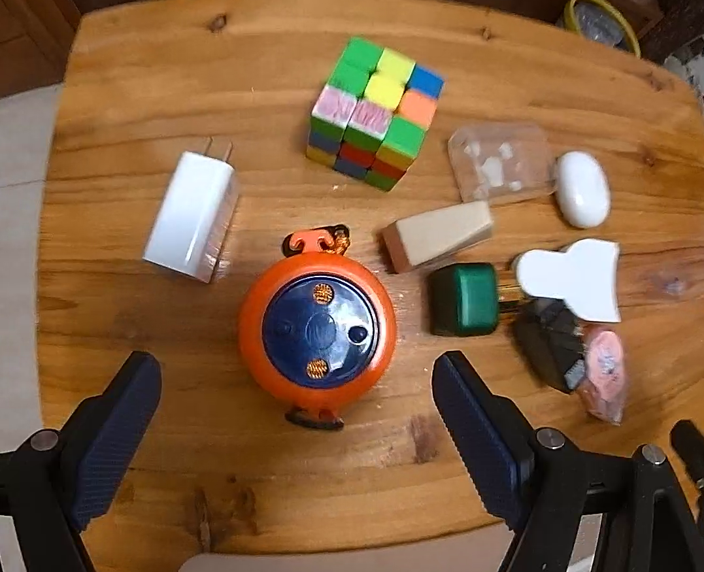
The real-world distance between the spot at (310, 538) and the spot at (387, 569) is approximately 5.1 cm.
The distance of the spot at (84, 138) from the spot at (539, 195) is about 30.2 cm.
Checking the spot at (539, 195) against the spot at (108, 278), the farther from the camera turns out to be the spot at (539, 195).
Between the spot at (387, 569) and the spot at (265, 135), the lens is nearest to the spot at (387, 569).
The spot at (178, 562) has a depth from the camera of 19.1 cm.
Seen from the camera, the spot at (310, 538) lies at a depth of 20.7 cm.
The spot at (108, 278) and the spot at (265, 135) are 12.4 cm apart.
